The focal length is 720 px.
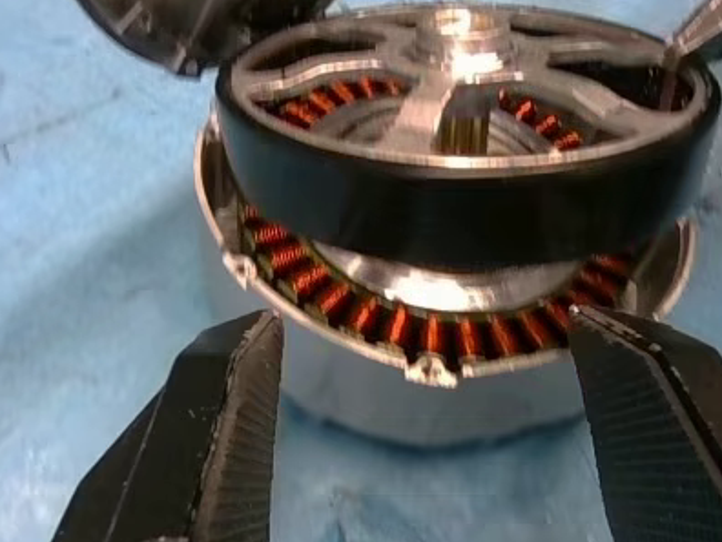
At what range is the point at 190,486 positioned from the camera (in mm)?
66

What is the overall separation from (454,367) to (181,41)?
0.247 ft

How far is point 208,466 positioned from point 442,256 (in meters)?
0.044

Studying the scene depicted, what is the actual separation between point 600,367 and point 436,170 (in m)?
0.038

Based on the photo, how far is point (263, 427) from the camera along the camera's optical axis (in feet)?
0.321

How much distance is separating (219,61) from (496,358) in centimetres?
7.7

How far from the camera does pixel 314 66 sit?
0.133 metres

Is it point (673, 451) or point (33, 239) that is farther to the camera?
point (33, 239)

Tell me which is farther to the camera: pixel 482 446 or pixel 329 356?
pixel 482 446

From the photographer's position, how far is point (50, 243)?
0.155 metres

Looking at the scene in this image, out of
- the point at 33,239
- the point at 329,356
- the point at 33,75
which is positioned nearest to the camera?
the point at 329,356

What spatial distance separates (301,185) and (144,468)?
0.148 feet

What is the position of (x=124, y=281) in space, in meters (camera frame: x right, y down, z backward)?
(-0.049, 0.002, -0.151)

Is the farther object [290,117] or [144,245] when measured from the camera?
[144,245]

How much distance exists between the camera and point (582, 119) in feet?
0.372

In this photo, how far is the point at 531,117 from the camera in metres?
0.137

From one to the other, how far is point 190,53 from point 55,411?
0.229 feet

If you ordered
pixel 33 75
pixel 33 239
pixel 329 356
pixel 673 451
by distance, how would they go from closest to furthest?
1. pixel 673 451
2. pixel 329 356
3. pixel 33 239
4. pixel 33 75

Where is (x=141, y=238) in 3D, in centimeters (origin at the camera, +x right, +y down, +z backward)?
(-4.8, -0.7, -15.9)

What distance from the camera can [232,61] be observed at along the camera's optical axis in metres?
0.129

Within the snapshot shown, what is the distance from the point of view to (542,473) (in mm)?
134

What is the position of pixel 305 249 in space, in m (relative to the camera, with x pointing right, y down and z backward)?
(-0.010, -0.004, -0.128)

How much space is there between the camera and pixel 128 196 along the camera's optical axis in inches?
6.56
